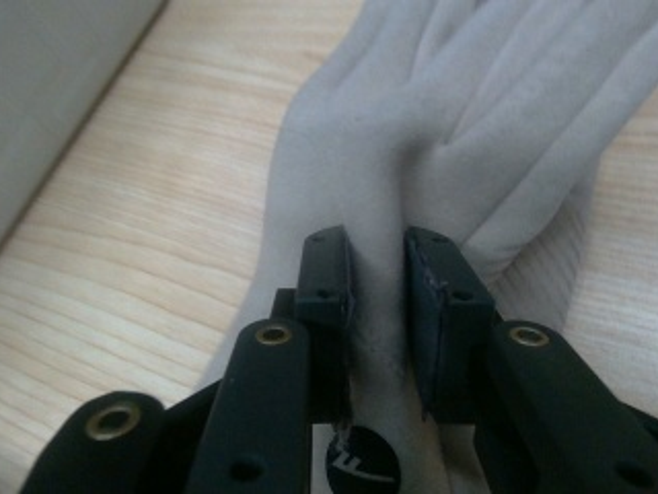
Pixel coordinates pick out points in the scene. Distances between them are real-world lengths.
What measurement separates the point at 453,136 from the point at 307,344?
0.078 m

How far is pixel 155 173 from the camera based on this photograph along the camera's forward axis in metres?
0.178

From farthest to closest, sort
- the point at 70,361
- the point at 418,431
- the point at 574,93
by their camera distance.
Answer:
the point at 70,361, the point at 574,93, the point at 418,431

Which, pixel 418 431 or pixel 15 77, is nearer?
pixel 418 431

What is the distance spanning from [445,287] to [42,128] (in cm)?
18.2

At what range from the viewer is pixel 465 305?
0.236 feet

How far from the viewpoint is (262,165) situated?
0.167m

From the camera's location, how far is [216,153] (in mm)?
175

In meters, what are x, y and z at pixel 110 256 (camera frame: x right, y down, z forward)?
(-0.081, 0.003, 0.166)

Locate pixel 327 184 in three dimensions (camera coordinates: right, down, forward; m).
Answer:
(0.000, -0.016, 0.116)

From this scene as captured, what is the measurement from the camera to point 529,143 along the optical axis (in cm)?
11.0

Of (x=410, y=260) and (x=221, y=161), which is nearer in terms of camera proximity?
(x=410, y=260)

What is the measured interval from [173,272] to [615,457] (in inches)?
5.45

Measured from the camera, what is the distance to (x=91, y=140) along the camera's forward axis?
0.644 feet

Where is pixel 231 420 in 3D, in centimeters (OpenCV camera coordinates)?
(-1.2, 2.1, 5.3)

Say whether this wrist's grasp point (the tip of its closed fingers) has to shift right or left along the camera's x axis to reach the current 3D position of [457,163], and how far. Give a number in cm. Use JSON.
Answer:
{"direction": "right", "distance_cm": 2.3}

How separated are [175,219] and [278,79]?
0.235ft

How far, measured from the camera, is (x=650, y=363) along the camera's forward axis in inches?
4.30

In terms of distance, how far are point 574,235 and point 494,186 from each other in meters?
0.023

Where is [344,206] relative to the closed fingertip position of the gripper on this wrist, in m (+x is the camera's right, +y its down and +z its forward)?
(-0.005, -0.016, -0.001)

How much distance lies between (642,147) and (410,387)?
0.107m

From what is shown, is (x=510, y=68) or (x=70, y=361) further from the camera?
(x=70, y=361)

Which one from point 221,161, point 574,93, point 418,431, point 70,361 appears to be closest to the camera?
point 418,431

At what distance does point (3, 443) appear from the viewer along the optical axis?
0.143 metres

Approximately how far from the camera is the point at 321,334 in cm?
7.4

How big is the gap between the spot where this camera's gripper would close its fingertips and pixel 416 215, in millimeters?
20

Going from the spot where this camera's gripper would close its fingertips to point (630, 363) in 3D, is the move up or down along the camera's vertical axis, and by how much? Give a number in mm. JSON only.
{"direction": "down", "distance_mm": 23}
